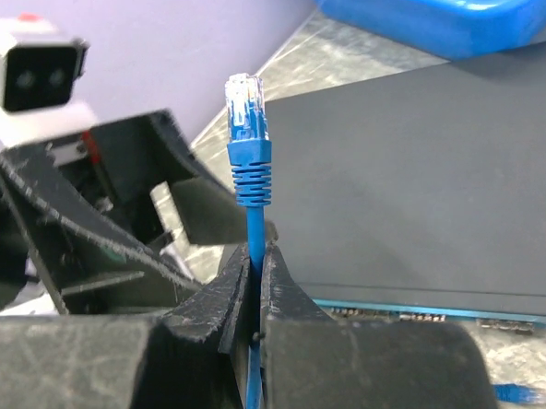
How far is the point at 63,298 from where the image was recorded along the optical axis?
18.3 centimetres

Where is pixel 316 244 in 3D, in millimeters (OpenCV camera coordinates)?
(49, 45, 409)

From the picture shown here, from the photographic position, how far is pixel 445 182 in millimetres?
370

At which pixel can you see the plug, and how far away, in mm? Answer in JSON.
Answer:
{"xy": [244, 100], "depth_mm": 120}

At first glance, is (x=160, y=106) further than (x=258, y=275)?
Yes

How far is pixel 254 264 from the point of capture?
0.12 m

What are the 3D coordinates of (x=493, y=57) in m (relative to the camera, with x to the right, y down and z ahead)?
(0.245, -0.163, 0.401)

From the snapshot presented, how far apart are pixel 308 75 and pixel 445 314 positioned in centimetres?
41.7

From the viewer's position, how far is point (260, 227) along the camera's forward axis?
0.13 meters

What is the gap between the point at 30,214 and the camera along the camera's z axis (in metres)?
0.17

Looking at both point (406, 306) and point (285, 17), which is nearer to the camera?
point (406, 306)

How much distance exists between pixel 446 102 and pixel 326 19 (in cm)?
31.4

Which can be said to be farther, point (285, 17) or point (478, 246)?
point (285, 17)

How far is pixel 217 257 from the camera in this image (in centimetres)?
52.0

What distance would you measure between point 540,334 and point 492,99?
0.24 m

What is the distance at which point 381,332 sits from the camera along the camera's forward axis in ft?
0.11

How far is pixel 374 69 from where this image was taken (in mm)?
529

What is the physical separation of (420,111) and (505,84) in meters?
0.09

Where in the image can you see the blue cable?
(255,231)

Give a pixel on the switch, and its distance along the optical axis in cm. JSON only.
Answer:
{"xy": [412, 165], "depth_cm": 39.5}
